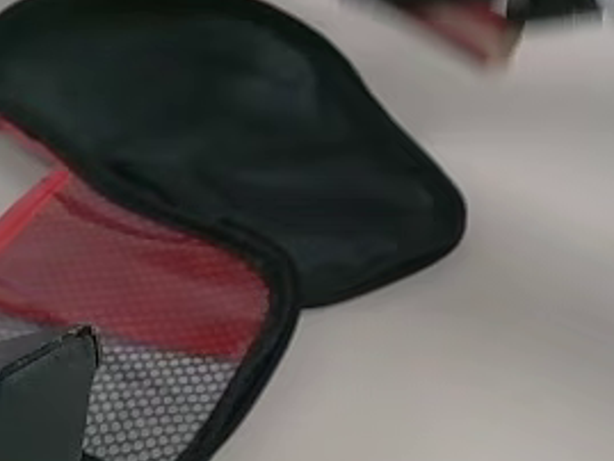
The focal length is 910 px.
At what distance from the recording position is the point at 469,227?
39.3cm

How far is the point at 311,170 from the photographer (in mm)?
410

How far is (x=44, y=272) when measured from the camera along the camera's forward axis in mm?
329

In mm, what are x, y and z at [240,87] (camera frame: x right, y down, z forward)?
(-34, -73, 467)

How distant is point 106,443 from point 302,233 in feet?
0.425

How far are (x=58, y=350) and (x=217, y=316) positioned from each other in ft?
0.749

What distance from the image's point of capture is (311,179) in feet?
1.326

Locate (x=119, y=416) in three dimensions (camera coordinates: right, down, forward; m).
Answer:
(-0.058, 0.059, 0.280)

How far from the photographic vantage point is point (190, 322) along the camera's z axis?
1.032 feet

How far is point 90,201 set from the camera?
1.191ft

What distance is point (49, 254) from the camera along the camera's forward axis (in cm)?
33.7

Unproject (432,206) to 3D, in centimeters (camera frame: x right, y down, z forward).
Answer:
(5.5, -1.0, 39.4)

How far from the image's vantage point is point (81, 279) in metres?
0.328

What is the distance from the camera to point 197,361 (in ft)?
0.989
